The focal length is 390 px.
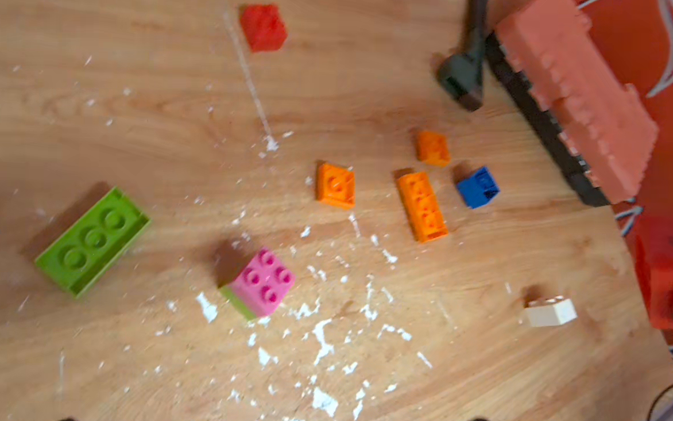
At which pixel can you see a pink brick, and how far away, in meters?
(262, 280), 0.247 meters

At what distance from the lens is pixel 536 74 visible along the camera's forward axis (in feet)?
1.809

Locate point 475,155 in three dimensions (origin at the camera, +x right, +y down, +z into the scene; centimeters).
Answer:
(15.8, -6.0, 49.5)

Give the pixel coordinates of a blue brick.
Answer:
(478,187)

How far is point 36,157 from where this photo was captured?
0.724 ft

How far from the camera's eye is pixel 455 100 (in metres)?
0.506

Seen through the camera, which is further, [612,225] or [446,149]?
[612,225]

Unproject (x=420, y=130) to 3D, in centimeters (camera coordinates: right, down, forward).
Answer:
(8.6, -8.2, 45.1)

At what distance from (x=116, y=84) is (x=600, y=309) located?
0.598m

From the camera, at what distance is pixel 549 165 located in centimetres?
58.5

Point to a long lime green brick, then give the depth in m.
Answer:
(92,242), 0.219 m

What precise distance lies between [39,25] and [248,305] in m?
0.238

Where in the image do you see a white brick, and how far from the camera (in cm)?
(550, 312), 44.1 cm

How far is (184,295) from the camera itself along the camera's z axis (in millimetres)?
251

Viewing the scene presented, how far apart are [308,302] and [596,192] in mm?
464

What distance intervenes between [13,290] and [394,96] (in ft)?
1.260

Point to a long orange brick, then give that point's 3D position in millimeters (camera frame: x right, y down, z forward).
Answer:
[421, 206], at (78, -3, 398)

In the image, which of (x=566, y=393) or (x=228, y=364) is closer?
(x=228, y=364)

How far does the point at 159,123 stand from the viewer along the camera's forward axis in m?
0.276

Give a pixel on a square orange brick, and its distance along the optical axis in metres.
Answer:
(336, 184), 0.345 metres

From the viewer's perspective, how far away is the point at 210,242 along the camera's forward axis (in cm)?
27.3

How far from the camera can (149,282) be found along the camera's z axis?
0.789 ft
